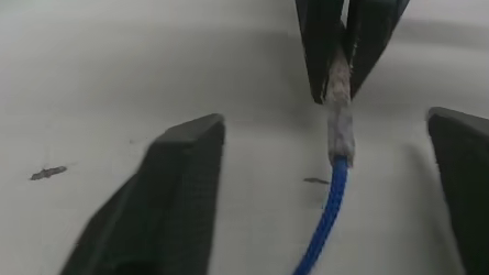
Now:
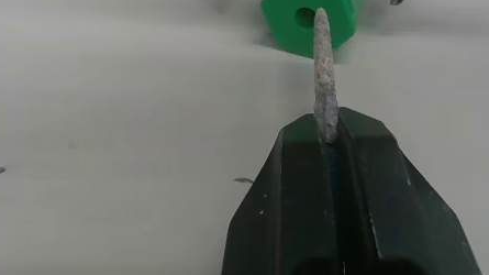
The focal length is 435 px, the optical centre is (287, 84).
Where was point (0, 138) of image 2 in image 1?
[56, 134]
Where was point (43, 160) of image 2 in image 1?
[103, 158]
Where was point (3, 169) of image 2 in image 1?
[65, 168]
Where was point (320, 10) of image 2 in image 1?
moved
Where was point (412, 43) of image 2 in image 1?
[469, 28]
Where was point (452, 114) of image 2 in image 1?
out of view
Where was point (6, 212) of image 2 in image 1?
[72, 215]
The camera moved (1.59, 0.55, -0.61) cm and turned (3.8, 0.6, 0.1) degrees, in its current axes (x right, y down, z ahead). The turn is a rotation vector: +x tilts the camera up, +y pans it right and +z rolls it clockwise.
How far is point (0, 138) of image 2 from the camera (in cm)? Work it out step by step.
Same point in image 1: (56, 134)
Lens distortion: small
Corrected for the turn = (56, 134) rotated by (-3.8, -0.6, -0.1) degrees = (48, 164)
Disparity in x = 48 - 0 = 48 px
Pixels from centre = 48 - 287 = -239 px
Depth = (focal length * move right - pixels from centre * move ahead) / disparity = (435 * 1.59 - (-239) * (-0.61)) / 48 = (691.65 - 145.79) / 48 = 545.86 / 48 = 11.4 cm
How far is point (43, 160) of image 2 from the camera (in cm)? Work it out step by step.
Same point in image 1: (103, 158)
Lens distortion: small
Corrected for the turn = (103, 158) rotated by (-3.8, -0.6, -0.1) degrees = (95, 189)
Disparity in x = 95 - 43 = 52 px
Pixels from centre = 95 - 287 = -192 px
Depth = (focal length * move right - pixels from centre * move ahead) / disparity = (435 * 1.59 - (-192) * (-0.61)) / 52 = (691.65 - 117.12) / 52 = 574.53 / 52 = 11.0 cm
